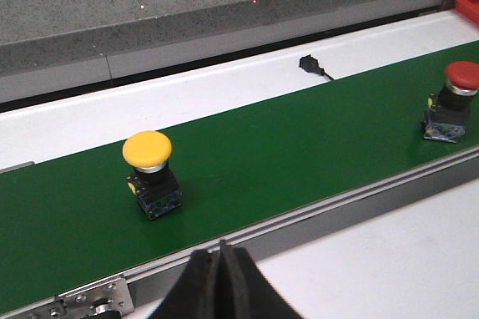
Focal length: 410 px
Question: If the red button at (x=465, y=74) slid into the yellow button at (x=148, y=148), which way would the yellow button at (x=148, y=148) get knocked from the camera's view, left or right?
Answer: Left.

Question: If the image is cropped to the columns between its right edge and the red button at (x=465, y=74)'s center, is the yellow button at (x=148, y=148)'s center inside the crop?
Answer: No.

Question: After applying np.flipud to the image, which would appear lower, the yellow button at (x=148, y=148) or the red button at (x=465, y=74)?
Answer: The red button.

